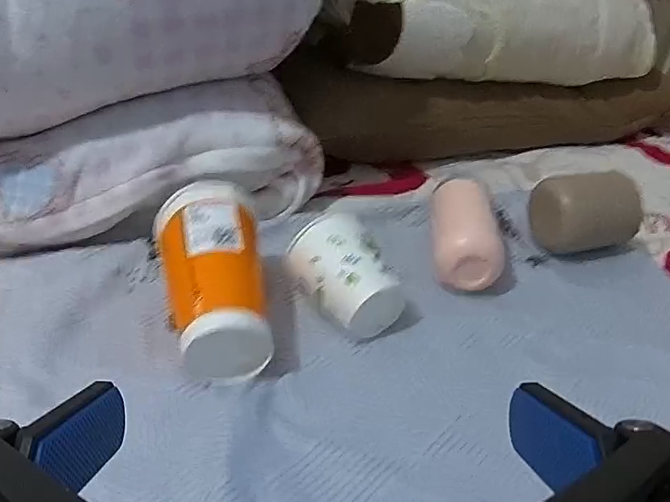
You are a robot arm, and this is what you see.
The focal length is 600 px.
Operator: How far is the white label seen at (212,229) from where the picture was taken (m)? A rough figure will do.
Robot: Close to 0.43 m.
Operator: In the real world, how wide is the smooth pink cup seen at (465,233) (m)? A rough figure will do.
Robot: 0.06 m
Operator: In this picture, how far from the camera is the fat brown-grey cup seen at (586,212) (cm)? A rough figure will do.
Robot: About 53 cm.
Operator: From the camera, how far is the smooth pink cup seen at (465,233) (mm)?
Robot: I'd estimate 491 mm.
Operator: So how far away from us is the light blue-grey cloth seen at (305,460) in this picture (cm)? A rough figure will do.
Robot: Roughly 36 cm from the viewpoint.
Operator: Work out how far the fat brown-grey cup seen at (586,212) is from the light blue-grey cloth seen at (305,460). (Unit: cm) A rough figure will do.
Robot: It's about 35 cm.
